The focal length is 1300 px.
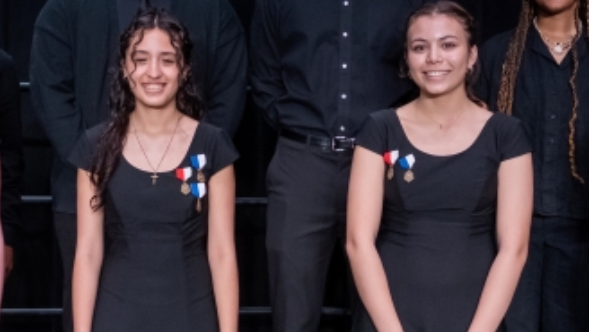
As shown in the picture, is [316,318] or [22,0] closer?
[316,318]

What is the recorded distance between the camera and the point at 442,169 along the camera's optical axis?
2.80 m

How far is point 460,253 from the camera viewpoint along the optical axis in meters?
2.81

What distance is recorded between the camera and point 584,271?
10.6ft

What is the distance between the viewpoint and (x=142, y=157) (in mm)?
2836

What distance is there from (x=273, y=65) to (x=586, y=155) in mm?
817

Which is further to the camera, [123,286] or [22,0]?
[22,0]

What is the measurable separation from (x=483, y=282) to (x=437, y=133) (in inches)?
13.3

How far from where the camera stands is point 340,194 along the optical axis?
3206mm

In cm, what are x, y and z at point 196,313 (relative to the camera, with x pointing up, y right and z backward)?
(-33, -22, -285)

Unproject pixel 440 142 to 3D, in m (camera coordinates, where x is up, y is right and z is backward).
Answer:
(0.05, 0.32, -2.84)

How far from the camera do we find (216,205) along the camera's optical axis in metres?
2.85

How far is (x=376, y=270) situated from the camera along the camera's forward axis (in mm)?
2799

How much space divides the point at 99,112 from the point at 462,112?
3.09 feet

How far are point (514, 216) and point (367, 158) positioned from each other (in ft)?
1.11

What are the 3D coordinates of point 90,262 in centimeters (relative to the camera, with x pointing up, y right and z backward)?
(-21, -45, -285)

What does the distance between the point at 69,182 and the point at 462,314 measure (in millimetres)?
1060

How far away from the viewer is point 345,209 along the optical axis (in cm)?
322

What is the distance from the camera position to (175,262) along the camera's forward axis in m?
2.83

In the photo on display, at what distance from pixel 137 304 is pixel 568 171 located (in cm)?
111

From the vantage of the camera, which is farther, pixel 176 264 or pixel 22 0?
pixel 22 0
